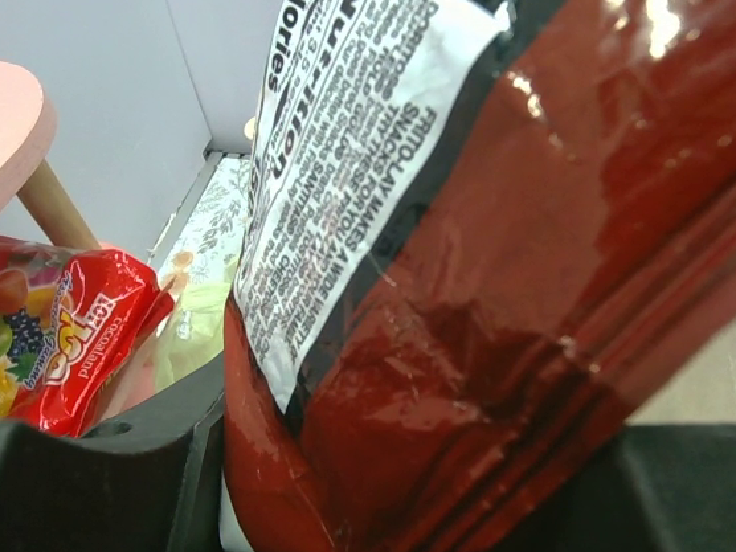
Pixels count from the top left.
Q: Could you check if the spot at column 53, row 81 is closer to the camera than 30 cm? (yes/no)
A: No.
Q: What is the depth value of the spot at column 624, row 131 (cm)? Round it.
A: 5
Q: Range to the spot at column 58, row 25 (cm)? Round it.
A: 50
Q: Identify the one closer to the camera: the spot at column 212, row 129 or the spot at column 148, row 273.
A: spot at column 148, row 273
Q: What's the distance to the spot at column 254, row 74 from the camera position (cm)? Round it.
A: 74
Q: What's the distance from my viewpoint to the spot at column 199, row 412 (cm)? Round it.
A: 8
